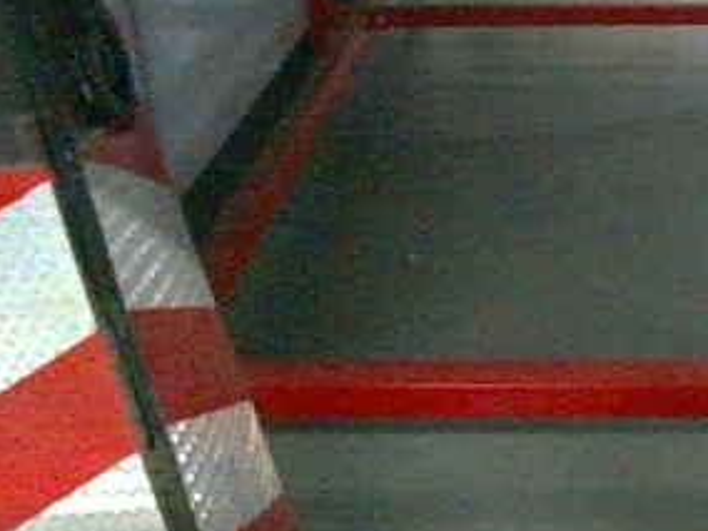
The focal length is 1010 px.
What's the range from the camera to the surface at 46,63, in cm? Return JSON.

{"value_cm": 42.4}

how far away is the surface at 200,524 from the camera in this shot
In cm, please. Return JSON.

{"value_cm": 49.2}

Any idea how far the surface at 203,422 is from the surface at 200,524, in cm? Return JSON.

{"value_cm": 5.2}

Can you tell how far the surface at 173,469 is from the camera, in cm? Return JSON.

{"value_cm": 47.8}

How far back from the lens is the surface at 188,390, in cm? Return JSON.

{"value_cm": 50.8}

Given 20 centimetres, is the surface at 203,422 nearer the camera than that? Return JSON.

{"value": false}

